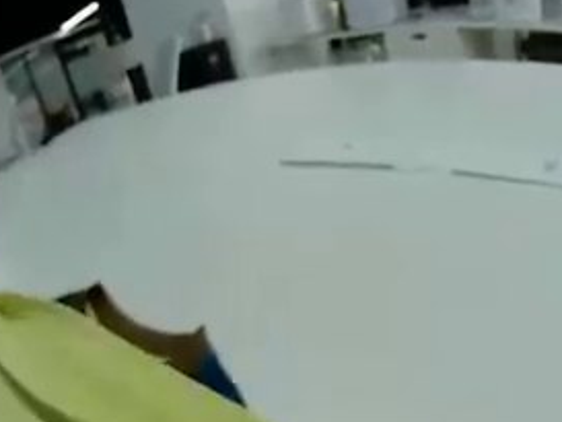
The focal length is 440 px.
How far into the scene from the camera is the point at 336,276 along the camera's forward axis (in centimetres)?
24.9

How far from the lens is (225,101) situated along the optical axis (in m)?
0.950

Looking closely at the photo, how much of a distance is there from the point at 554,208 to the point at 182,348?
25.2 cm

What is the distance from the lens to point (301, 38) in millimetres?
2561

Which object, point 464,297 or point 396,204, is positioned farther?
point 396,204

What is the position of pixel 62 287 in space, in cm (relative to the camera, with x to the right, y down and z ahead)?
(-19.3, 5.7, 34.8)

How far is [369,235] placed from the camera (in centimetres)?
28.0

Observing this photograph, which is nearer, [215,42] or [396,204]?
[396,204]

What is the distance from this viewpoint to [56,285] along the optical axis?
356 millimetres

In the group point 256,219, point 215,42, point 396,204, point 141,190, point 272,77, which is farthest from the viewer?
point 215,42

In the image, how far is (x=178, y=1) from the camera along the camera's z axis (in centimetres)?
285.2

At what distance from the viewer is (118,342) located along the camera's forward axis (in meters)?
0.233

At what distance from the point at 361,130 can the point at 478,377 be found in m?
0.375

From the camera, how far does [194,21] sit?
9.378 ft

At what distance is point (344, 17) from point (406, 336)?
2.534m

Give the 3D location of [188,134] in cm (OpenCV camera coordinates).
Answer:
(-15.7, -13.5, 73.5)

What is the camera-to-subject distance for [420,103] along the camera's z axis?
0.555m

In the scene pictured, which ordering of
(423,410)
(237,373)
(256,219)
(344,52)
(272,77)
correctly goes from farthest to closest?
(344,52) → (272,77) → (256,219) → (237,373) → (423,410)

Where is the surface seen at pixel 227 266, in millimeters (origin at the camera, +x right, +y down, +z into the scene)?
(-36, 37, 293)

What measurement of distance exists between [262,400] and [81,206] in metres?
0.467

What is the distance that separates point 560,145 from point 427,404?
0.321 m

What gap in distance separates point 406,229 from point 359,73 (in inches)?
27.04

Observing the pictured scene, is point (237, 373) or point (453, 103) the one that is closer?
point (237, 373)
